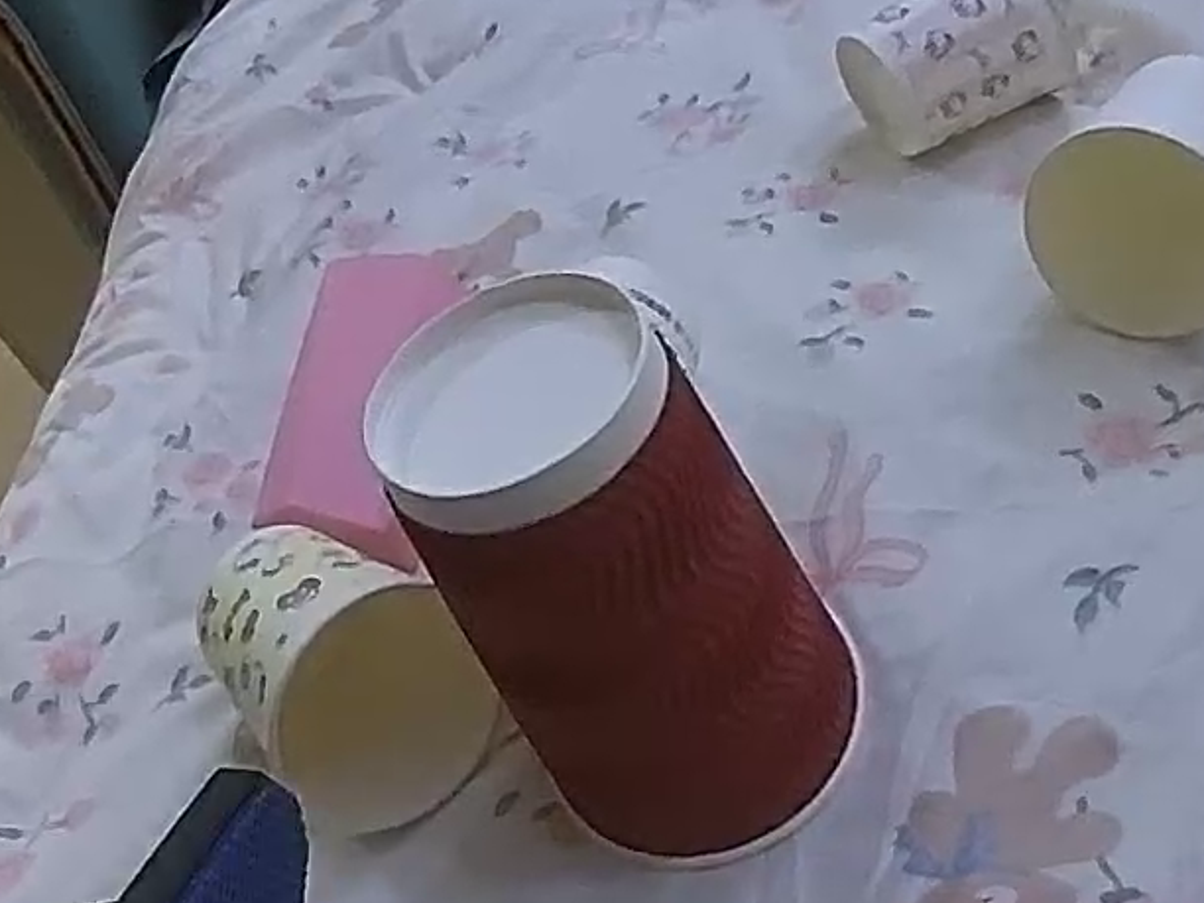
- If the patterned white cup at pixel [984, 40] and the red ribbed paper cup at pixel [559, 475] are sorted by x with reverse=True, which ends up last, the red ribbed paper cup at pixel [559, 475] or the patterned white cup at pixel [984, 40]?
- the red ribbed paper cup
- Which direction, right or left, in the image should the red ribbed paper cup at pixel [559, 475] be carried to place it onto the patterned white cup at pixel [984, 40]?
- right
- Suppose you tipped the photo onto its side so its top edge faced right. Which of the red ribbed paper cup at pixel [559, 475] or the patterned white cup at pixel [984, 40] would sit nearer the right edge?
- the patterned white cup
- Reading the photo row by row from the top, which of the patterned white cup at pixel [984, 40] or the red ribbed paper cup at pixel [559, 475] would you reach first?
- the patterned white cup
